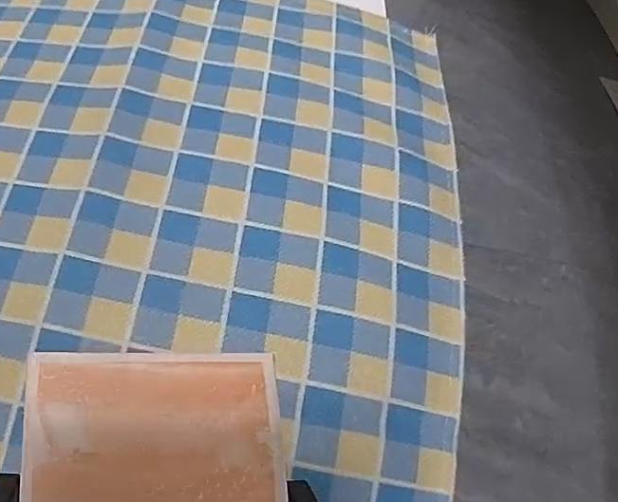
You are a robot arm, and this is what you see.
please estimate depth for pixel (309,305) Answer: 8.0 in.
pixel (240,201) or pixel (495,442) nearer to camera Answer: Pixel (240,201).
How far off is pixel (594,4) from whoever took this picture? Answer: 53.8 in.
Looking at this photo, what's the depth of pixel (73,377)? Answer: 4.0 in.
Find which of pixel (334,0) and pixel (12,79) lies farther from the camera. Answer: Pixel (334,0).
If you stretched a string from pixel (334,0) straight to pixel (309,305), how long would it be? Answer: 7.2 in.
